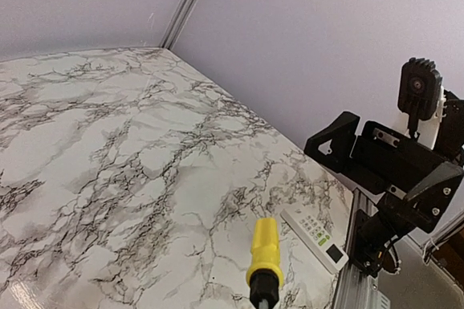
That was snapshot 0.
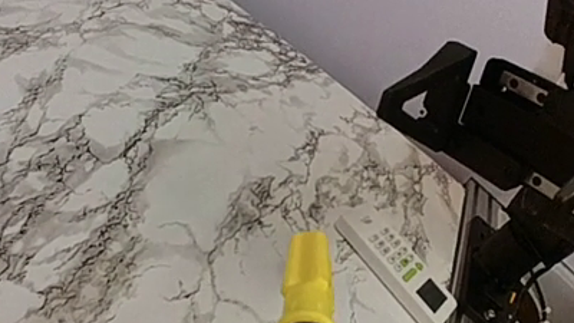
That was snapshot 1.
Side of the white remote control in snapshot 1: right.
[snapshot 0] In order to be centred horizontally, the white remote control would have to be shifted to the left.
